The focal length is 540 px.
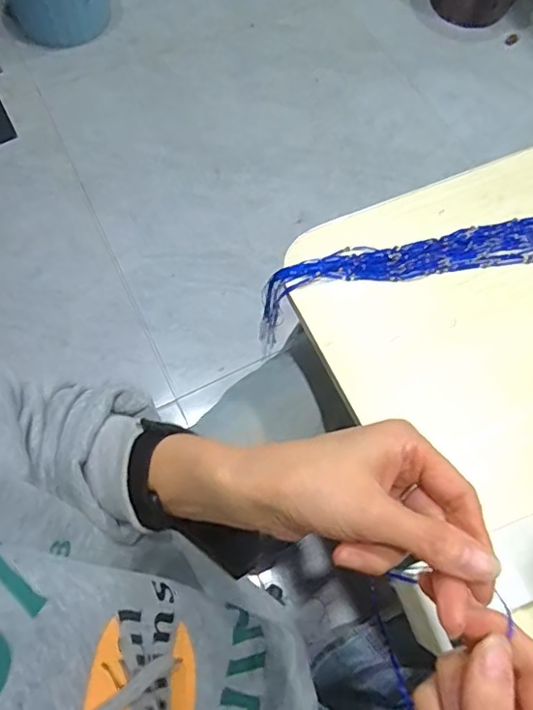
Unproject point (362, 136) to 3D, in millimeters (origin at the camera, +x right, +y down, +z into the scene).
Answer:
(213, -487, 1151)

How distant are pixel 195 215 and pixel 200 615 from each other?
84.9 centimetres

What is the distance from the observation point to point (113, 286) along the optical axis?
100.6 cm

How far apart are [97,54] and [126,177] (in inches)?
13.99

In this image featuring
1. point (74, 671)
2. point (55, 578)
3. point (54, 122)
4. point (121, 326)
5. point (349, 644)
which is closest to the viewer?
point (74, 671)

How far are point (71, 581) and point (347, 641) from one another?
0.561m

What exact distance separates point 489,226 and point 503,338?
110mm

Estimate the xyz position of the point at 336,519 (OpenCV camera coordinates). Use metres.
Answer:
(0.031, 0.071, 0.246)

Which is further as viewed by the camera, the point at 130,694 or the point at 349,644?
the point at 349,644

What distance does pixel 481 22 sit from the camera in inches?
50.45

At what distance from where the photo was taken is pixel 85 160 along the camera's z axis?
1.079m

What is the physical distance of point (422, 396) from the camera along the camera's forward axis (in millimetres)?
438

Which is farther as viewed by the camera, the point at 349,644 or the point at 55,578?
the point at 349,644

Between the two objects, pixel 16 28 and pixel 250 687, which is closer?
pixel 250 687

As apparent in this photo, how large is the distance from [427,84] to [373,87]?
135mm

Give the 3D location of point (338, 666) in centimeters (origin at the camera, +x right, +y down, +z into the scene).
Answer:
(8.6, 37.0, 69.1)

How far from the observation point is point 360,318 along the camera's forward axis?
455 mm

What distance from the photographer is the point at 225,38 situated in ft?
3.945

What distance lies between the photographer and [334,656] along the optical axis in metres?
0.711

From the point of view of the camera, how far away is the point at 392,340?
0.451 m

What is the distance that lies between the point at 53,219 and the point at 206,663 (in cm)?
89.7

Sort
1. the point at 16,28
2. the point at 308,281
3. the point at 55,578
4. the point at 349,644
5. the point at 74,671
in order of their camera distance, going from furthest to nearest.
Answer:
the point at 16,28
the point at 349,644
the point at 308,281
the point at 55,578
the point at 74,671

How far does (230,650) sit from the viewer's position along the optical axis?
0.361 meters
